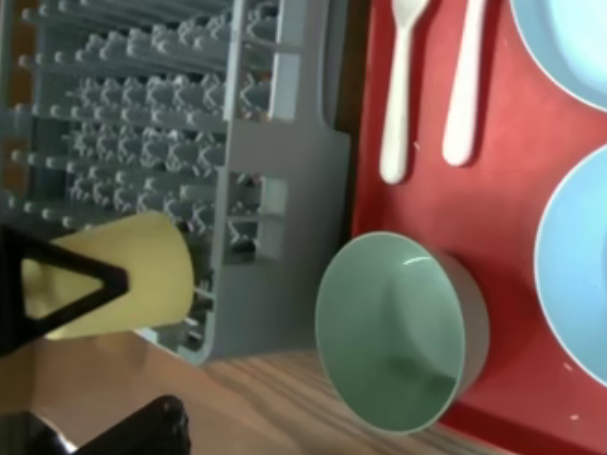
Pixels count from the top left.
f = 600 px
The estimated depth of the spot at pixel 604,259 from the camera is 29 cm.
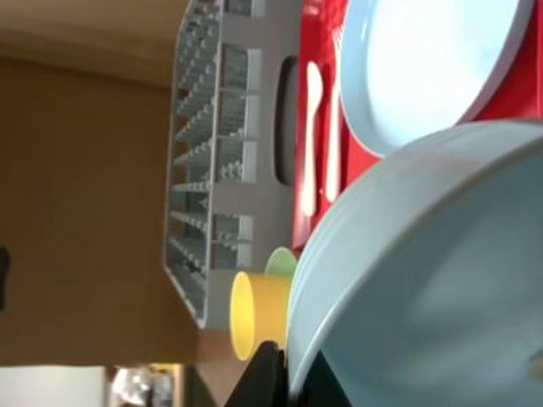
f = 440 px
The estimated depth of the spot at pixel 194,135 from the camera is 92 cm.
